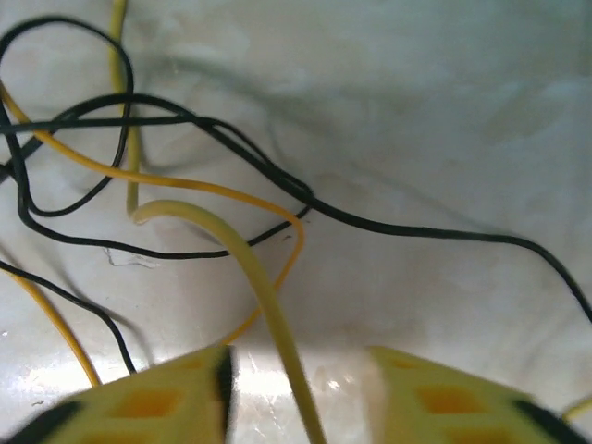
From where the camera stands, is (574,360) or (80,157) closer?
(80,157)

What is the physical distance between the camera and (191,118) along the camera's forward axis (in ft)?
0.360

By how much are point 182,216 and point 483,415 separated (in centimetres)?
9.1

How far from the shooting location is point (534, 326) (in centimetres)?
12.7

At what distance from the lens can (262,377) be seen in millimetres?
120

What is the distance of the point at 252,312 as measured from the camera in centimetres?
11.8

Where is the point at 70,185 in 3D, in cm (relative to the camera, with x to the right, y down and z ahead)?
(-6.8, -1.2, 10.9)

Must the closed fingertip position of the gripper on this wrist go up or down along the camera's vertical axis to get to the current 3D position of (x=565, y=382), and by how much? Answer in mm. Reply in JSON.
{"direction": "down", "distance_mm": 21}

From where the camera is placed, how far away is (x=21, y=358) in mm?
113

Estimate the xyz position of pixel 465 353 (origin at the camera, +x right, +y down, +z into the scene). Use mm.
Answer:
(59, 44, 126)

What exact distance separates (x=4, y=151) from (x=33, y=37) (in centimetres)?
3.4

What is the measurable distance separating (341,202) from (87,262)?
8.2 centimetres

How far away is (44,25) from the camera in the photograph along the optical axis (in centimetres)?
10.4

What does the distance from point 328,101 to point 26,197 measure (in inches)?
3.80

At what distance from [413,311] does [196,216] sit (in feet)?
0.254

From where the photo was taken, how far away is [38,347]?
0.372 ft

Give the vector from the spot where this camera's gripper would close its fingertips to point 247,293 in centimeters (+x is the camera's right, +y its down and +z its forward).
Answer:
(-1.6, -1.4, 2.4)

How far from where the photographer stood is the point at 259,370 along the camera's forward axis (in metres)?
0.120

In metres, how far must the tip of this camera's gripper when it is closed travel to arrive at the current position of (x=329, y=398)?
0.039

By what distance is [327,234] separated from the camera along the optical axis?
0.385ft

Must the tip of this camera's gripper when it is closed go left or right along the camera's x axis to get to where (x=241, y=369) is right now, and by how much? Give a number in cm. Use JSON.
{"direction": "left", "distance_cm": 1.9}

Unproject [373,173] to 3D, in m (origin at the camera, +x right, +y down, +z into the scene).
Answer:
(0.025, -0.017, 0.117)

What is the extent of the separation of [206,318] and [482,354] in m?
0.096
